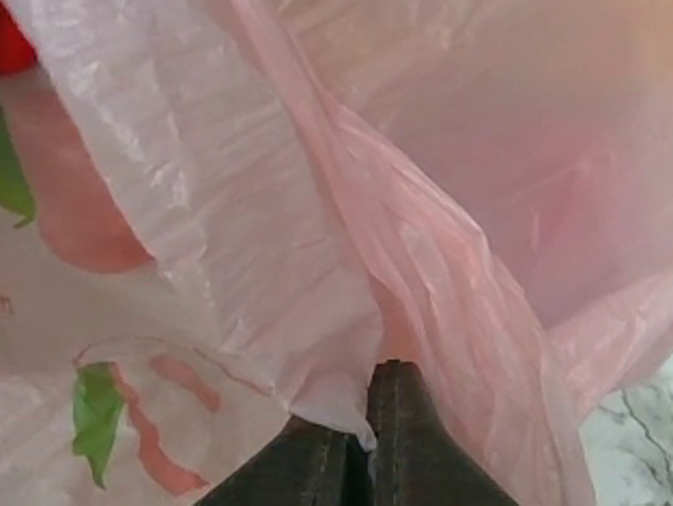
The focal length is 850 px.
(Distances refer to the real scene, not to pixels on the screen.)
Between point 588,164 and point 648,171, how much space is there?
0.02 metres

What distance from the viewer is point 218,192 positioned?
13.5 cm

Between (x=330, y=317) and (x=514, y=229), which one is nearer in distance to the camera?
(x=330, y=317)

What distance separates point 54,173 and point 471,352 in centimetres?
16.1

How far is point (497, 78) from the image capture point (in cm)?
25.3

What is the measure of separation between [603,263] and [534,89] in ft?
0.19

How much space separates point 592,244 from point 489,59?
0.06 m

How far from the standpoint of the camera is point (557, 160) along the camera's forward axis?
0.814ft

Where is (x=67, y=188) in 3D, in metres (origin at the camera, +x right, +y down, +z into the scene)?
(-0.080, -0.019, 0.262)

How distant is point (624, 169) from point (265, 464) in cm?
18.0

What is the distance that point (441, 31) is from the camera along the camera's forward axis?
9.96 inches

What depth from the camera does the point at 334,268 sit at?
0.451 feet

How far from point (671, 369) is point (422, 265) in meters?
0.14

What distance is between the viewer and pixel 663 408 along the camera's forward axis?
259 mm

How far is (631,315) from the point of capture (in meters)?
0.23

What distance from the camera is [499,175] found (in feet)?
0.82

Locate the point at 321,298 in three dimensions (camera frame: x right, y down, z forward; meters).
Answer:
(-0.002, 0.007, 0.134)

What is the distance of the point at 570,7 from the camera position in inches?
9.78

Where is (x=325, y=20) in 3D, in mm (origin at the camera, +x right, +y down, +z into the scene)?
(-3, -69, 254)
